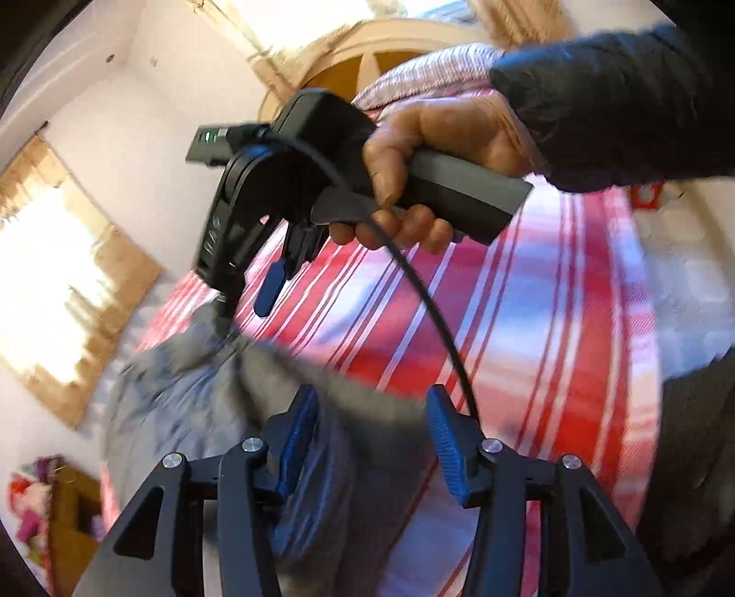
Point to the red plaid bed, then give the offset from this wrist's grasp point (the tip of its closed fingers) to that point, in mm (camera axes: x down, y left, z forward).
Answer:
(528,331), offset (-23, -114, 49)

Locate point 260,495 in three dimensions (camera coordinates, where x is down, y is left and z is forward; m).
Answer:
(0.049, 0.030, 0.061)

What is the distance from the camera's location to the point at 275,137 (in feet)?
0.411

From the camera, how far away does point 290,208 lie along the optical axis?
6.13 inches

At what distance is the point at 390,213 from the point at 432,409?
10.0cm

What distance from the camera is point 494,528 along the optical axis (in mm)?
44

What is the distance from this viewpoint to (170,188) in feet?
5.474

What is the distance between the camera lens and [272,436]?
0.080 meters

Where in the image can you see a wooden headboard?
[368, 60]

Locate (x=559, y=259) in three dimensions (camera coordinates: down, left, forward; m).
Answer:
(-0.048, -0.160, 0.197)

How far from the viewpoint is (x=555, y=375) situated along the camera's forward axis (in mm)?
151

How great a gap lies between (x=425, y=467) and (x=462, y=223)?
0.471 feet

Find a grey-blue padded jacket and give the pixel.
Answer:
(192, 413)

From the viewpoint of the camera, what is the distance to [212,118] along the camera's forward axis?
143.0 centimetres

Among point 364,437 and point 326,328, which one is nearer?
point 364,437

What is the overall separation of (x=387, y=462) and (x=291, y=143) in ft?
0.625

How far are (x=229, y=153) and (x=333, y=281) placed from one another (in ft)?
0.678

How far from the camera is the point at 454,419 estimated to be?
0.292 feet

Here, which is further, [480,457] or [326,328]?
[326,328]

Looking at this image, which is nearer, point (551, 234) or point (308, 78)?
point (551, 234)
